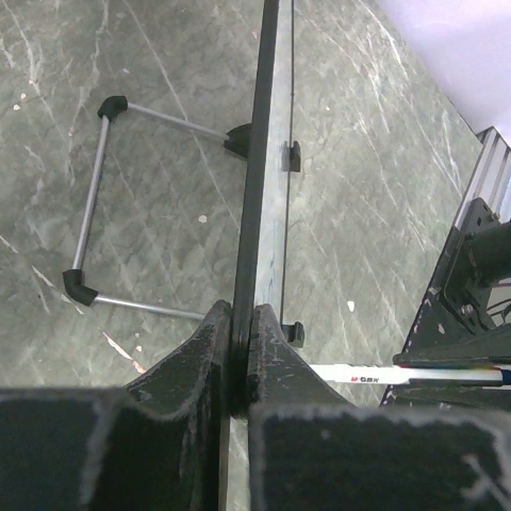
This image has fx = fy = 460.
Input: The marker located at [455, 377] sits on which side of the fingers, left or right?
1) left 2) right
Output: 2
Input: Can you tell how far the marker located at [455, 377] is from the camera?
1) 15.5 centimeters 2) 23.1 centimeters
Output: 2
